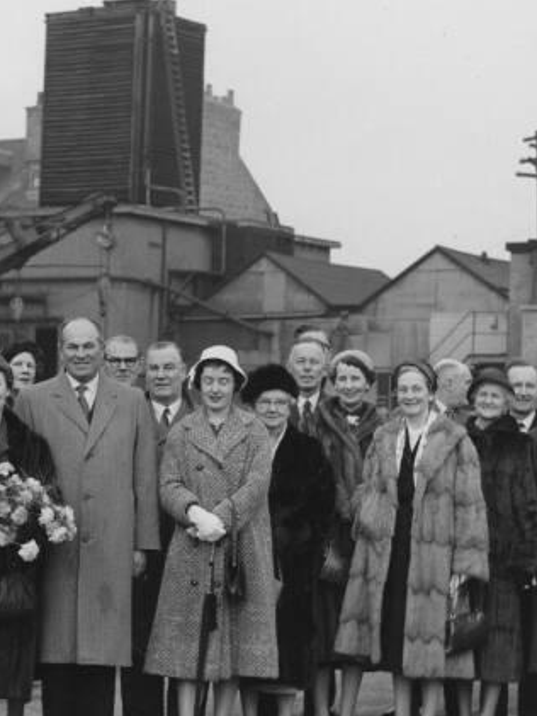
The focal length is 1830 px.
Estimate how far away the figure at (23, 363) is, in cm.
1065.6
